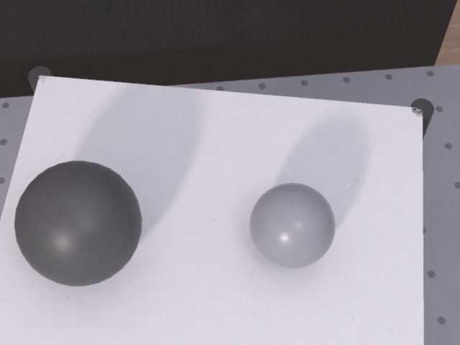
Question: What's the as-the-crow-flies distance from the point at x=24, y=138 to the ball at x=77, y=223? Use a full sentence.
Answer: The real-world distance between the point at x=24, y=138 and the ball at x=77, y=223 is approximately 0.102 m.

Question: What's the as-the-crow-flies distance from the point at x=410, y=108 to the point at x=211, y=295? Use a full sentence.
Answer: The real-world distance between the point at x=410, y=108 and the point at x=211, y=295 is approximately 0.147 m.

Question: What's the as-the-crow-flies distance from the point at x=223, y=111 to the point at x=242, y=333? Use a full sentence.
Answer: The real-world distance between the point at x=223, y=111 and the point at x=242, y=333 is approximately 0.121 m.

